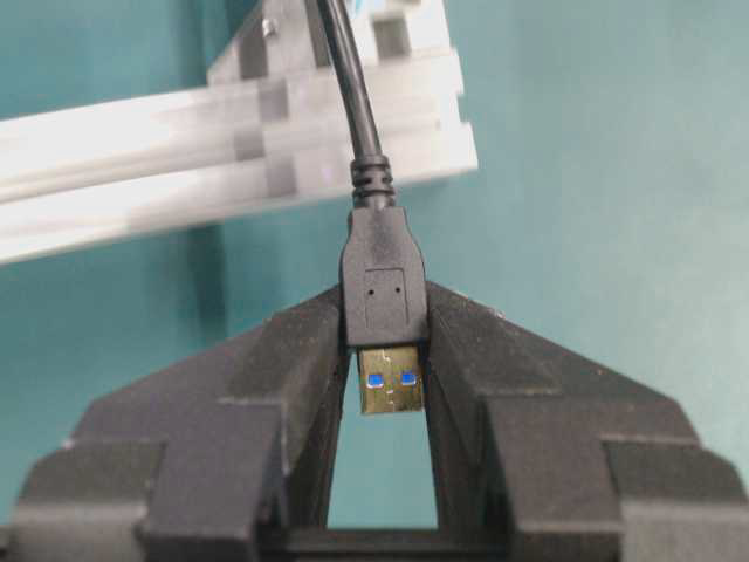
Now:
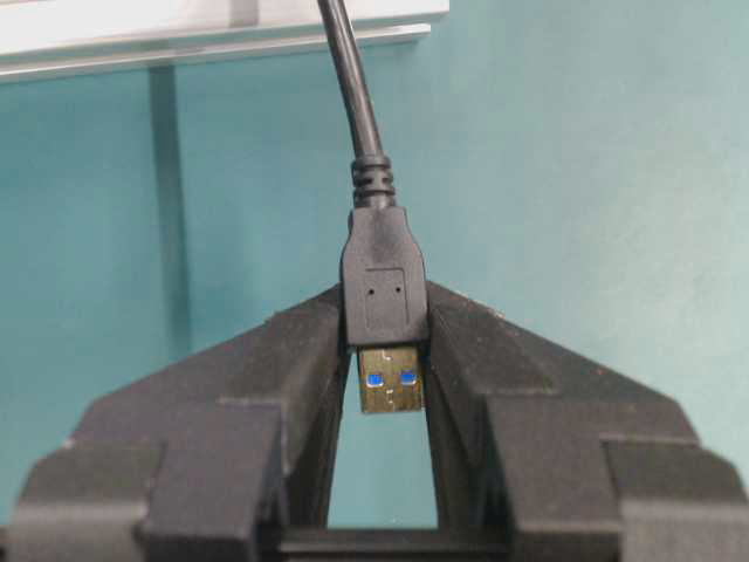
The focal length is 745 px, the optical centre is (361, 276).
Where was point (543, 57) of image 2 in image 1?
[579, 182]
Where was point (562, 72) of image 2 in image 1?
[600, 195]
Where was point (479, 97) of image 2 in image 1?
[514, 228]
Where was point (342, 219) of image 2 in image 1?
hidden
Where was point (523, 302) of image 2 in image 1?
hidden
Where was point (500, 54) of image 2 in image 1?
[534, 182]
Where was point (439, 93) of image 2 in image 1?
[472, 227]
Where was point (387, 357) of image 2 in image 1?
moved
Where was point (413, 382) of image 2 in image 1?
moved
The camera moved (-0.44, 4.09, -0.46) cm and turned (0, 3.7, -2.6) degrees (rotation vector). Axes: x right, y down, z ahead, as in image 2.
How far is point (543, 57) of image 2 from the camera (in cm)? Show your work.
Same point in image 1: (579, 182)
Lens distortion: small
Without the rotation = (579, 182) rotated by (0, -3.7, 2.6) degrees = (532, 192)
Disparity in y = 192 - 57 = 135 px
Pixels from centre = 192 - 276 = -84 px
Depth = (focal length * move down - pixels from centre * move ahead) / disparity = (745 * 4.09 - (-84) * (-0.46)) / 135 = (3047.05 - 38.64) / 135 = 3008.41 / 135 = 22.3 cm
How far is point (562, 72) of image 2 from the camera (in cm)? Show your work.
Same point in image 1: (600, 195)
Lens distortion: small
Without the rotation = (600, 195) rotated by (0, -3.7, 2.6) degrees = (551, 206)
Disparity in y = 206 - 72 = 134 px
Pixels from centre = 206 - 276 = -70 px
Depth = (focal length * move down - pixels from centre * move ahead) / disparity = (745 * 4.09 - (-70) * (-0.46)) / 134 = (3047.05 - 32.2) / 134 = 3014.85 / 134 = 22.5 cm
